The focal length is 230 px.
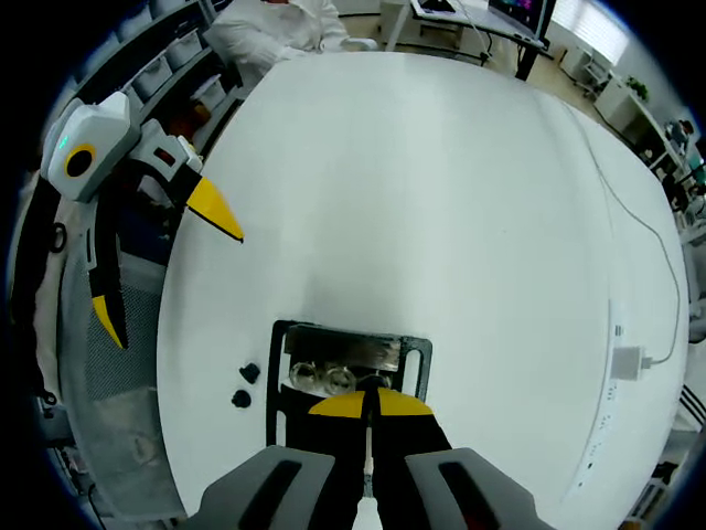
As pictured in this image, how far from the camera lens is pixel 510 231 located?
204mm

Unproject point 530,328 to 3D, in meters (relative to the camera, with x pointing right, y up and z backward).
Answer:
(0.161, -0.046, -0.182)

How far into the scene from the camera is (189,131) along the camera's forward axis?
108.1 centimetres

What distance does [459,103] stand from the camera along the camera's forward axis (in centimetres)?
24.9

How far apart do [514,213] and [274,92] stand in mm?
412

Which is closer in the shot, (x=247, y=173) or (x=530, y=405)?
(x=530, y=405)

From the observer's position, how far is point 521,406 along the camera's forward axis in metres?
0.166

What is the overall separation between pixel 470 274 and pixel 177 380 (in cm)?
34.1

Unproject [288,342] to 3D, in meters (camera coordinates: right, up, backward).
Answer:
(-0.052, -0.042, -0.150)

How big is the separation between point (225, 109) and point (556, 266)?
6.815 feet

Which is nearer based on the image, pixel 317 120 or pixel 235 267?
pixel 235 267

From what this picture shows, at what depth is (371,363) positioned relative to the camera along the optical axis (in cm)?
14.4

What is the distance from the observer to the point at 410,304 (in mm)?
196

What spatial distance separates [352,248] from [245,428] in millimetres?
210

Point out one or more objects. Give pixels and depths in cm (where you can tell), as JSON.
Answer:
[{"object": "vials", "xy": [321, 377], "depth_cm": 14.2}, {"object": "vise", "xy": [344, 329]}]

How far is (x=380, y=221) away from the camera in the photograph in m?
0.213

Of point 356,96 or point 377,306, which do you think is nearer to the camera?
point 377,306

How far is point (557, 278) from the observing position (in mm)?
190
